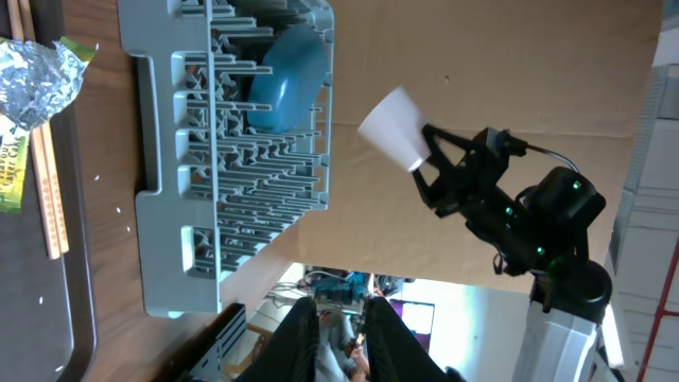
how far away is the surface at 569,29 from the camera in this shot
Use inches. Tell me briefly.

Looks like 28.3 inches.

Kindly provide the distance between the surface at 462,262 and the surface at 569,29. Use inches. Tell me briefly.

roughly 22.9 inches

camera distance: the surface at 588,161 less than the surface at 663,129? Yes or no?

yes

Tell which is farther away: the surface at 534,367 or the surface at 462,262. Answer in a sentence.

The surface at 462,262 sits farther back.

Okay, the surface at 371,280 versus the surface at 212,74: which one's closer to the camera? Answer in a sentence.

It's the surface at 212,74.

